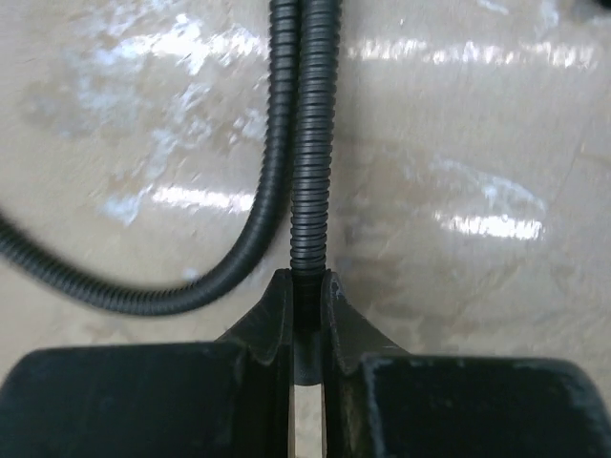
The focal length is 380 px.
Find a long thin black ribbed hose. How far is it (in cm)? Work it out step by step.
Position in the image: (321, 14)
Edges: (294, 162), (329, 164)
Size in pixels = √((329 − 294)² + (164 − 162)²) = 35 px
Physical size ≈ 1.2 cm
Depth = focal length × physical size / size in pixels = 380 × 1.2 / 35 = 13.0 cm
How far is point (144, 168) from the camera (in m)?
0.171
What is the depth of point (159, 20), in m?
0.150
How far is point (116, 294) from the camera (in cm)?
18.8
